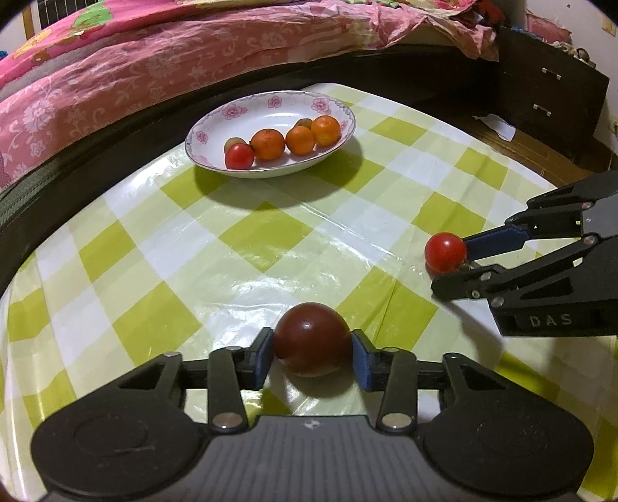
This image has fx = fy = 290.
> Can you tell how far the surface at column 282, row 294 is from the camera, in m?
0.190 m
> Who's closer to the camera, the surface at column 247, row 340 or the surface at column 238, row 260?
The surface at column 247, row 340
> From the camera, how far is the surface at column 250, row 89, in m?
0.335 m
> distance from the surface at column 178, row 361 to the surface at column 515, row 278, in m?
0.146 m
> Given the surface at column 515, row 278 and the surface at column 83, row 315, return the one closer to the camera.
The surface at column 515, row 278
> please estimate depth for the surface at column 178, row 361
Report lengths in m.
0.083 m
